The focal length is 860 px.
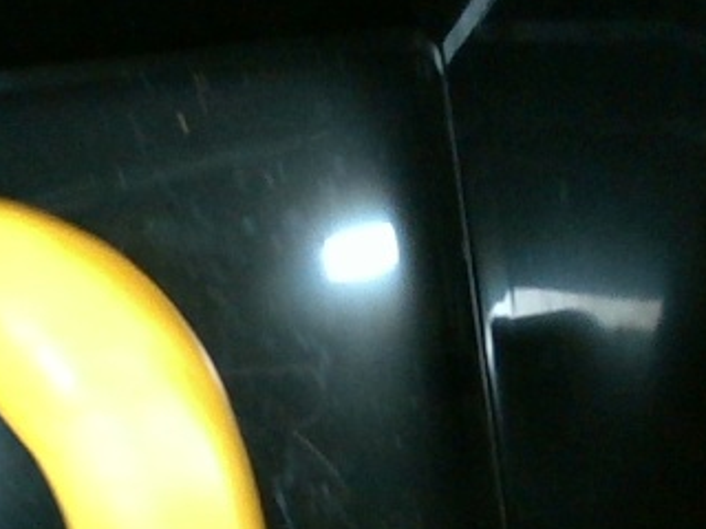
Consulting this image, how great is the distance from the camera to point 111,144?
0.18 metres

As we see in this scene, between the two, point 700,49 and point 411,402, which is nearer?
point 700,49

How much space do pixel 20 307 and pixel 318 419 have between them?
0.236 ft

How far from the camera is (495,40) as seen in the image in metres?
0.17

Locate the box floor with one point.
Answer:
(594,369)

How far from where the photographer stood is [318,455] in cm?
18.0

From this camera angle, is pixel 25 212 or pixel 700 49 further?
pixel 25 212

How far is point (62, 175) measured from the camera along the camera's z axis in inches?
7.12

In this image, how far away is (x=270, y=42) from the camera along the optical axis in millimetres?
192

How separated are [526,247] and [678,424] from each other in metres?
0.05

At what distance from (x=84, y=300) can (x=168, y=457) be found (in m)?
0.03

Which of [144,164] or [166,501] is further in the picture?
[144,164]

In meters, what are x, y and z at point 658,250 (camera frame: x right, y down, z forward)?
(0.043, -0.002, 0.128)

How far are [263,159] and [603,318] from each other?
0.265 feet

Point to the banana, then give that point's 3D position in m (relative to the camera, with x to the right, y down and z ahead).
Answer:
(129, 479), at (-0.035, 0.034, 0.129)

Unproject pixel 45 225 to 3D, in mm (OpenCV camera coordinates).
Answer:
(-53, -7, 143)

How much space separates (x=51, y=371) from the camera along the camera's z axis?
0.430ft

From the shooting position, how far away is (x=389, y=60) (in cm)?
19.5

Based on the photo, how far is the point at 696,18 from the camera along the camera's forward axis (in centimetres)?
11.7
